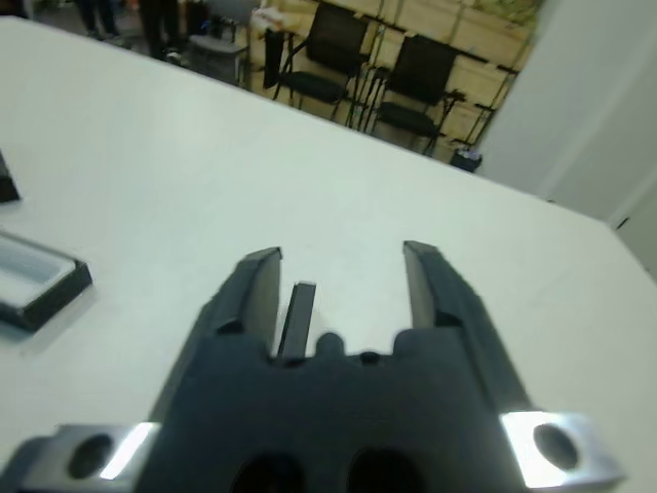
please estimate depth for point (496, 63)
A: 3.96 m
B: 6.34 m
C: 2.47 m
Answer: C: 2.47 m
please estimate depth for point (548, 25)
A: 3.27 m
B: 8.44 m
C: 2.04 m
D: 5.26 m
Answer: C: 2.04 m
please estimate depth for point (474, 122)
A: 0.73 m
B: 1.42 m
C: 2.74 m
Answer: C: 2.74 m
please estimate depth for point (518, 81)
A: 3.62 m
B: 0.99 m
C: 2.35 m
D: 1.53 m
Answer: C: 2.35 m
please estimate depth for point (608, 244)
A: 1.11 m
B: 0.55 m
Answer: B: 0.55 m
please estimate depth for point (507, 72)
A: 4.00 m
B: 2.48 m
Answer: B: 2.48 m
